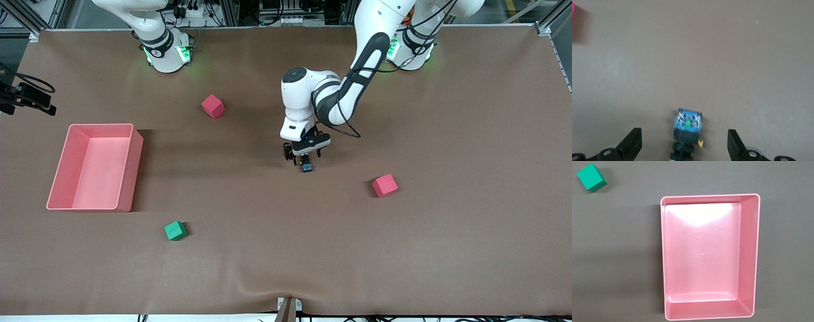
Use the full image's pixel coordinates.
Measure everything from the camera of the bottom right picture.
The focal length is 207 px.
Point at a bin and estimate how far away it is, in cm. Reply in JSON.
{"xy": [751, 254], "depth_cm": 54.9}
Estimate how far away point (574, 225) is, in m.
0.60
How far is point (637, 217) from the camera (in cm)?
59.5
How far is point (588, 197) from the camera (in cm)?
58.2
